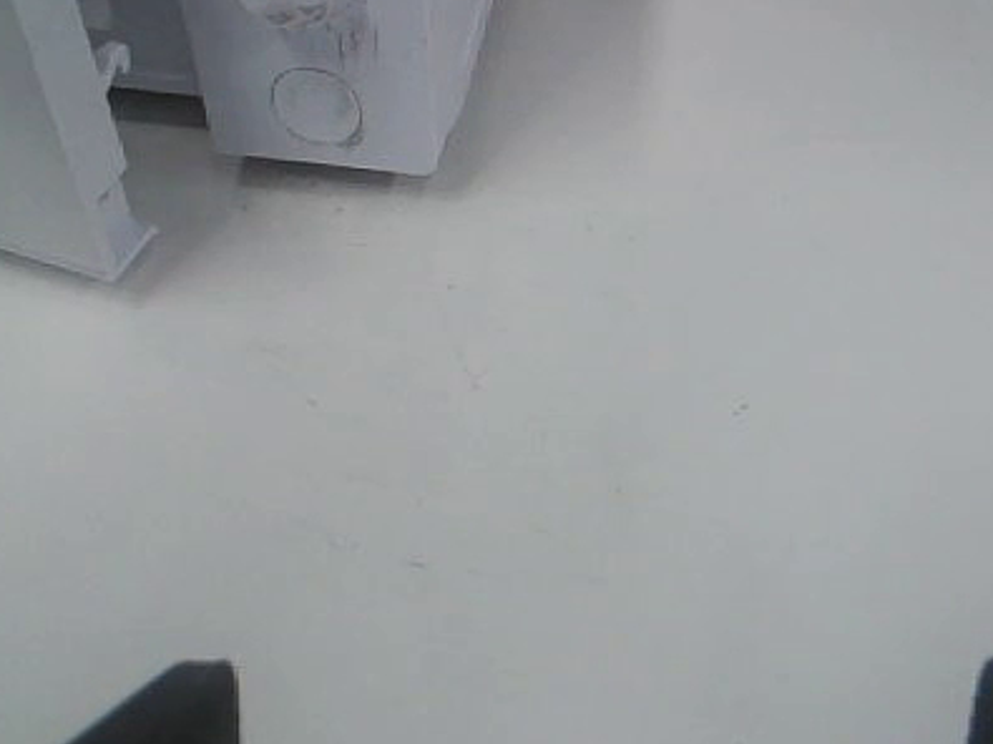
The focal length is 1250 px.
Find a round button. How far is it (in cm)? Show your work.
Location: (315, 101)
Edge pixels: (275, 106), (360, 106)
Size in the image = 360 - 275 = 85 px
Physical size ≈ 3.4 cm
Distance = focal length * physical size / size in the image = 1250 * 3.4 / 85 = 50.0 cm
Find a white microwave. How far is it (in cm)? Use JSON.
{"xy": [315, 1], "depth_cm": 44.0}
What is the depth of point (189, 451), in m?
0.44
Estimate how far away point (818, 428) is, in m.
0.46
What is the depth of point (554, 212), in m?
0.53
